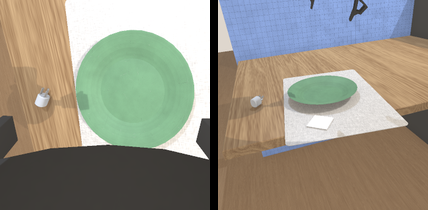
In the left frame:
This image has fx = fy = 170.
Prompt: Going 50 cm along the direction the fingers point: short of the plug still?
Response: Nope

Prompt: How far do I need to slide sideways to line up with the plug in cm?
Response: The side offset from the fingertips to the plug works out to 15.1 cm left.

